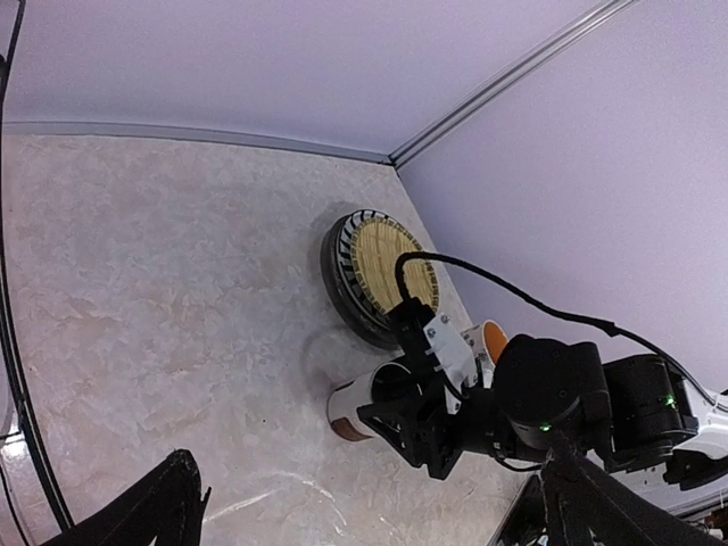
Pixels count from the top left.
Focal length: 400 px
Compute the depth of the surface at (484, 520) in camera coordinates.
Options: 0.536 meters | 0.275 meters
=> 0.536 meters
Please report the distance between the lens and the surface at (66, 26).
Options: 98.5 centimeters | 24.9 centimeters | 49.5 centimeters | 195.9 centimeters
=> 24.9 centimeters
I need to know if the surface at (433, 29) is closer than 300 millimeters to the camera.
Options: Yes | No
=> No
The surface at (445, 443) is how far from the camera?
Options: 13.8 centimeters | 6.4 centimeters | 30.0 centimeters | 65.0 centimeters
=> 30.0 centimeters
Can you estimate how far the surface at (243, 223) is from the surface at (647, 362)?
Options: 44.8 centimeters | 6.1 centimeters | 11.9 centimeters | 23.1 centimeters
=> 44.8 centimeters
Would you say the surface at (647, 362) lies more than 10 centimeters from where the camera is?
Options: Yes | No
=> Yes
